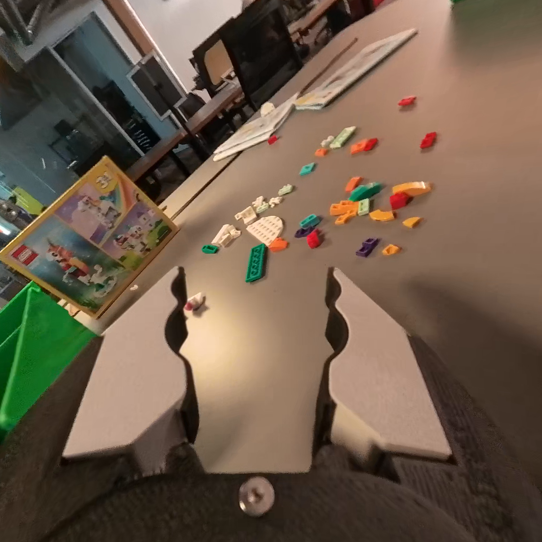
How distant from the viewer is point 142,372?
0.243ft

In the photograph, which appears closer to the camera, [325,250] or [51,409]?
[51,409]

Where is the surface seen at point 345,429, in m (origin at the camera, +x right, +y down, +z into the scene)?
(0.018, 0.038, 0.067)

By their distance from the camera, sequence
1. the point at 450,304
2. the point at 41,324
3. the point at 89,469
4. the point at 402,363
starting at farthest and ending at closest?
the point at 41,324 > the point at 450,304 > the point at 402,363 > the point at 89,469

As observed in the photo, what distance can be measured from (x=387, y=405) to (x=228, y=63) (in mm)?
3040

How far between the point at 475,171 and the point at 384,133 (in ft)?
0.45

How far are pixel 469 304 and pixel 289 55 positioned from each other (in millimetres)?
2482

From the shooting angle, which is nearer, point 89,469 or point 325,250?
point 89,469

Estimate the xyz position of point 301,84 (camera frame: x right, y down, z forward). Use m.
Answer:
(0.067, -0.411, 0.698)

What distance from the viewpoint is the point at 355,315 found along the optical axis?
10.1 cm

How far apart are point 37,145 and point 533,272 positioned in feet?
21.61

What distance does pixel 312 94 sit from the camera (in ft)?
1.84

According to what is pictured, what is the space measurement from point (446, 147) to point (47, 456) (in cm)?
30.6

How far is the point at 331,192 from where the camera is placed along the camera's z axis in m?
0.30

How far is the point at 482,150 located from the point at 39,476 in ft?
0.96

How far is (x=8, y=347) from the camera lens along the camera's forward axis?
0.32 metres

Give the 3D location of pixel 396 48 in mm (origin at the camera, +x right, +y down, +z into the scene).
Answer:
(192, -335, 489)

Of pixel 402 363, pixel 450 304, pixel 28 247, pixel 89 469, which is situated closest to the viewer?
pixel 89 469

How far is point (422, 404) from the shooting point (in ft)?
0.23

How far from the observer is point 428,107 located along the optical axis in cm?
31.3

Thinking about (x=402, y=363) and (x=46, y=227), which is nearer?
(x=402, y=363)

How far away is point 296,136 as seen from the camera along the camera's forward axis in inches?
18.91

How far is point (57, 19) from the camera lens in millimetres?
4698
